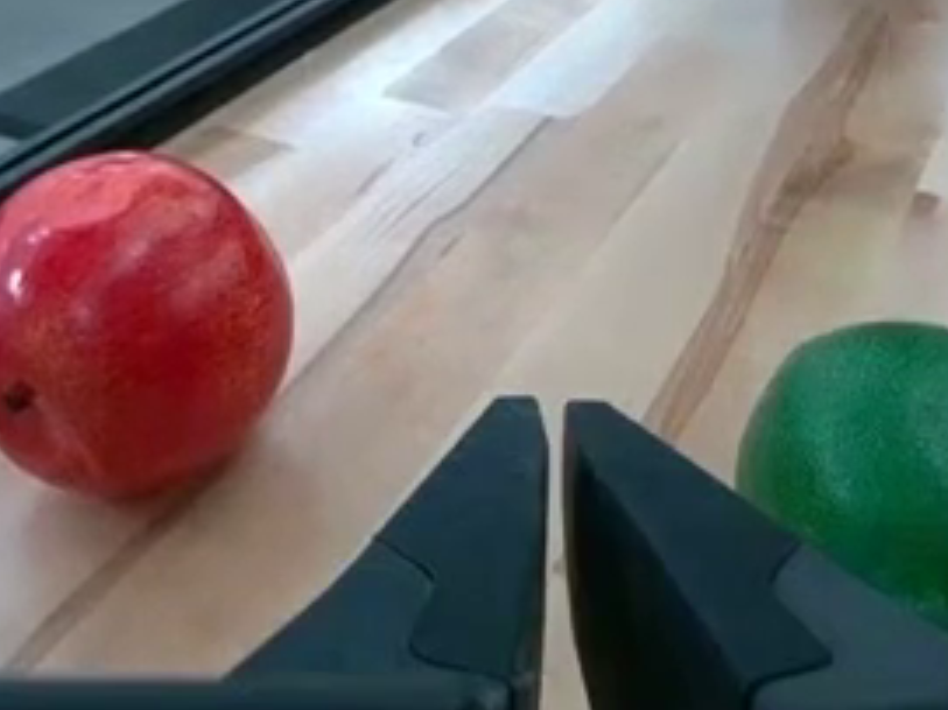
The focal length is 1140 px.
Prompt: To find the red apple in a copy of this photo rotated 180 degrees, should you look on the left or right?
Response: Right

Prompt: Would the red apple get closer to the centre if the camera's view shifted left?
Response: Yes

